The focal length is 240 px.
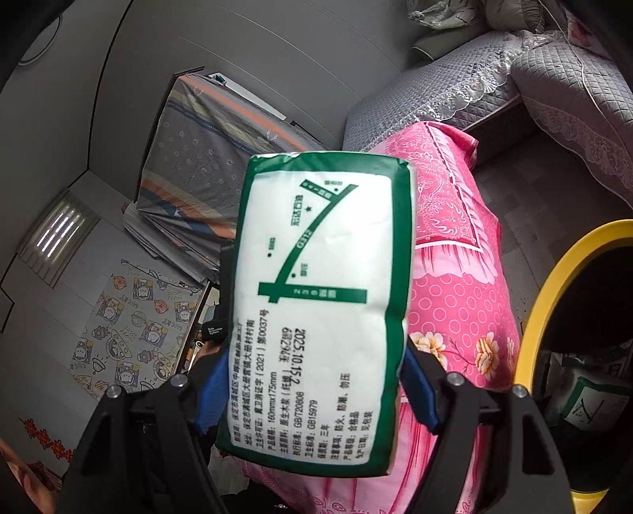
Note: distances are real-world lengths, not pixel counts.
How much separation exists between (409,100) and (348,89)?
85.5cm

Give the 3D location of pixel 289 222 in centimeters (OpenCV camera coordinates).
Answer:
(-1.1, -1.9, 9.6)

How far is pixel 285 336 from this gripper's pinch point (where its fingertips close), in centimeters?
4.7

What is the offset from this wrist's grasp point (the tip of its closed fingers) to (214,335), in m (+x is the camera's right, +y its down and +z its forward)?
(-0.117, 0.039, 0.123)

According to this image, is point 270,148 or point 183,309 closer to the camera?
point 270,148

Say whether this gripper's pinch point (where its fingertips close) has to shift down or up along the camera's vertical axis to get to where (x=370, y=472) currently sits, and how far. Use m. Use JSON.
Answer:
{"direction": "down", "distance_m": 0.047}

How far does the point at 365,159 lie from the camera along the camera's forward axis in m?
0.102

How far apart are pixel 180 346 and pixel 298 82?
9.066ft

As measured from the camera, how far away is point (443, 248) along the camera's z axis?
0.890 feet

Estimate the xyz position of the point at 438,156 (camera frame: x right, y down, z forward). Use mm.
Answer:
(236, -218, 392)

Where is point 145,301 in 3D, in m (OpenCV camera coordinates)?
(-1.884, 0.355, 2.190)

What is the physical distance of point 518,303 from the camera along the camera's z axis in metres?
0.564

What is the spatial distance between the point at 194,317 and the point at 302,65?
2658 millimetres

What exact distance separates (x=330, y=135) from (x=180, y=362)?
2631 mm

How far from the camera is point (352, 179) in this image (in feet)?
0.325

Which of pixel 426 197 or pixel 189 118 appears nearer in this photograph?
pixel 426 197

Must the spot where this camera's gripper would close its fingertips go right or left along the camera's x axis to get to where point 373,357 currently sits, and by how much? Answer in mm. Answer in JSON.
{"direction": "right", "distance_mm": 20}

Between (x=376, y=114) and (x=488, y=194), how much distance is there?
2.413 feet

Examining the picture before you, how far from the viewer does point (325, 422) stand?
80mm

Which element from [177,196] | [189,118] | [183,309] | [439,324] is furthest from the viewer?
[183,309]

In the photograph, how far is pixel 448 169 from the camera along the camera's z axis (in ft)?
1.215

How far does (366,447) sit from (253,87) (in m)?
2.151

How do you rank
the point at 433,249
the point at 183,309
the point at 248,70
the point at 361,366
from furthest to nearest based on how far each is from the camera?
the point at 183,309, the point at 248,70, the point at 433,249, the point at 361,366

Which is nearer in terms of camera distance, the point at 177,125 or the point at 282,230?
the point at 282,230

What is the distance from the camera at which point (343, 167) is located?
10.1cm

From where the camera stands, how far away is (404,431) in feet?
0.582

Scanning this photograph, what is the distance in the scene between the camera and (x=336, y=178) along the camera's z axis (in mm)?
99
